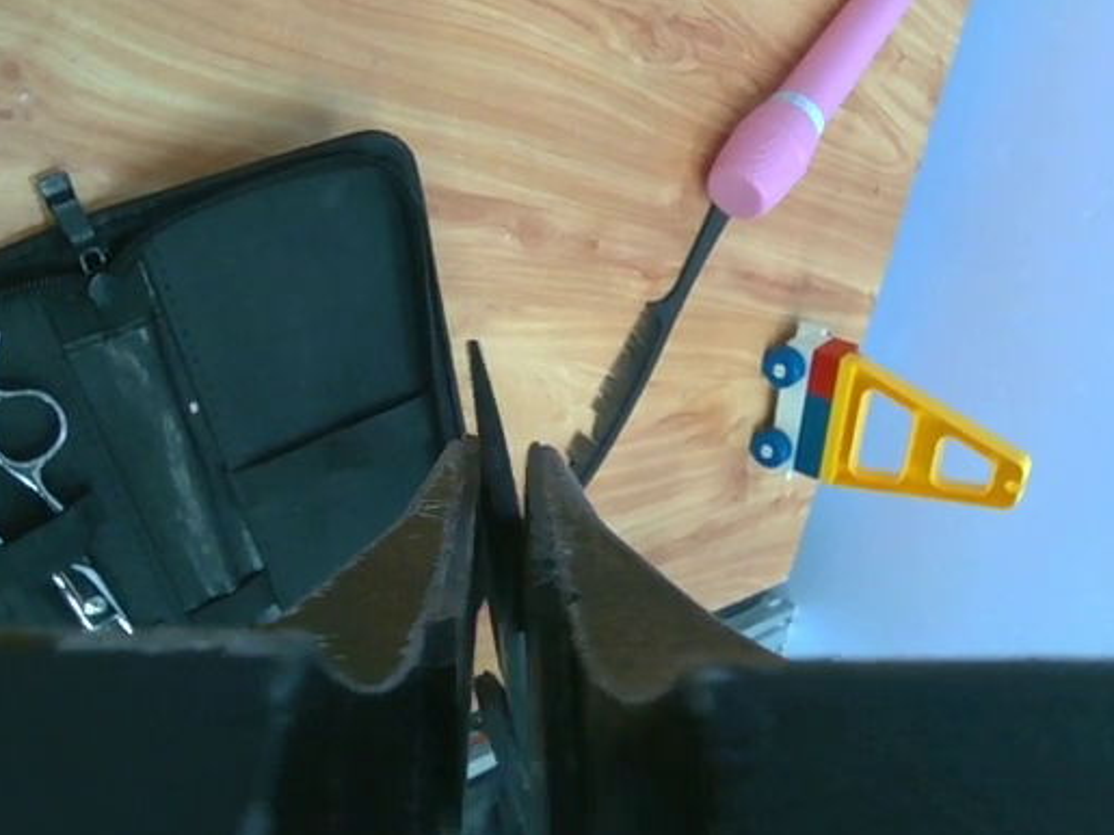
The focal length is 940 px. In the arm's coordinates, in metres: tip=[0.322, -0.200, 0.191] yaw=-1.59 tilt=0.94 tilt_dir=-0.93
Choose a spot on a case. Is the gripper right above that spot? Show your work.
Case: pixel (217, 312)
Spot straight below the gripper: (46, 255)
Offset right in the image ≈ 0.045 m
Offset up in the image ≈ -0.025 m
Image right, in the arm's axes = (cos(yaw), sin(yaw)) = (cos(-1.59), sin(-1.59)) = (-0.019, -1.000)
Image up, in the arm's axes = (-sin(yaw), cos(yaw)) = (1.000, -0.019)
Move = offset right × image right + offset up × image up = 0.045 × (-0.019, -1.000) + (-0.025) × (1.000, -0.019) = (-0.026, -0.045) m
Goal = tip + move = (0.322, -0.200) + (-0.026, -0.045) = (0.296, -0.245) m
Distance to move = √((-0.026)² + (-0.045)²) = 0.052 m
Lined up (within 0.02 m)? 0.052 ≥ 0.02, so no
